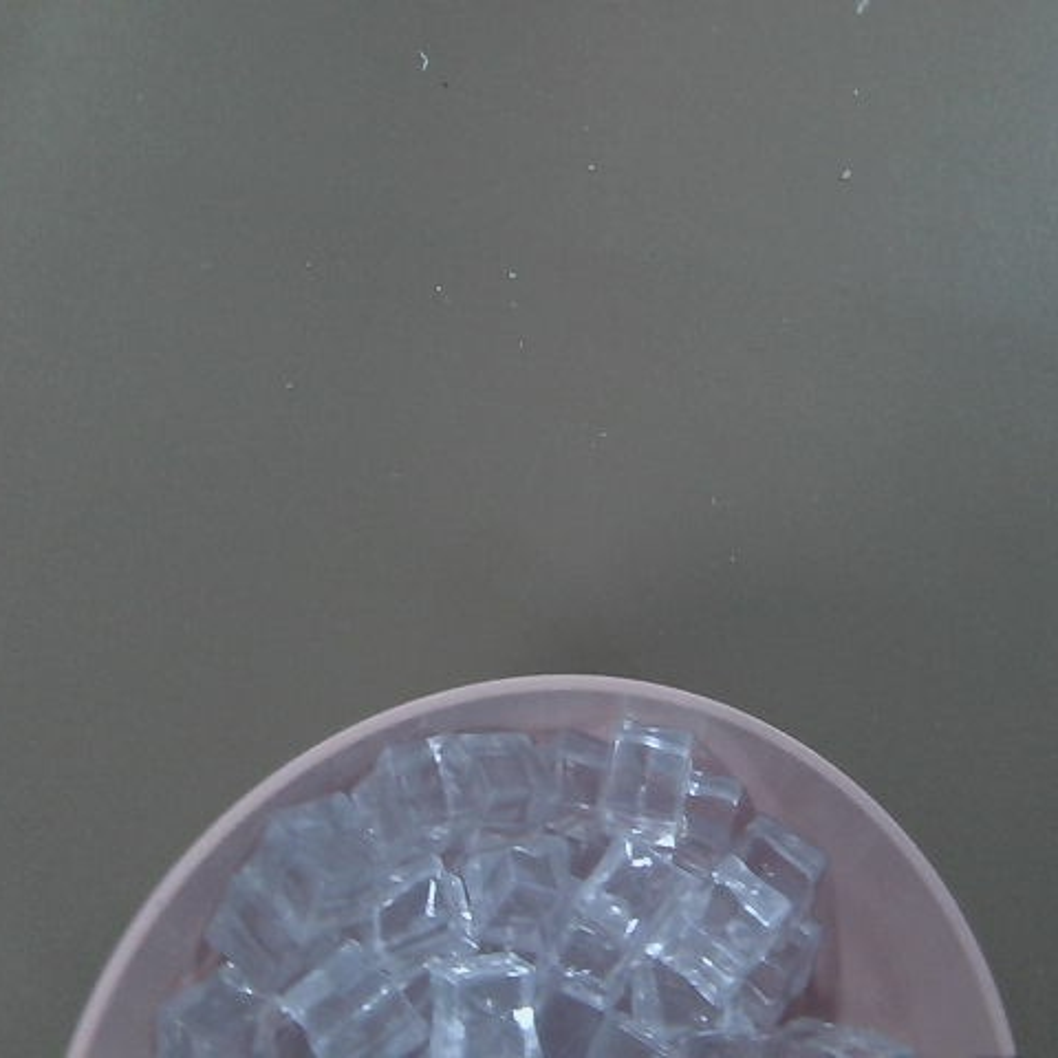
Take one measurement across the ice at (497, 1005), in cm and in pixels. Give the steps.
Actual span ≈ 2.3 cm
Edge pixels: (435, 1005), (532, 1005)
Span in the image = 532 − 435 = 97 px
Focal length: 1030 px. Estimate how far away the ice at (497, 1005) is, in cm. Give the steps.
Depth = focal length × actual span / span in the image = 1030 × 2.3 / 97 = 24.4 cm
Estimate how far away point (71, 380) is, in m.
0.321
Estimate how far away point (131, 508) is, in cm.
31.6
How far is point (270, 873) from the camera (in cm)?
23.6
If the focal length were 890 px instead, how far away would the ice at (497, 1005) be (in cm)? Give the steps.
Depth = focal length × actual span / span in the image = 890 × 2.3 / 97 = 21.1 cm
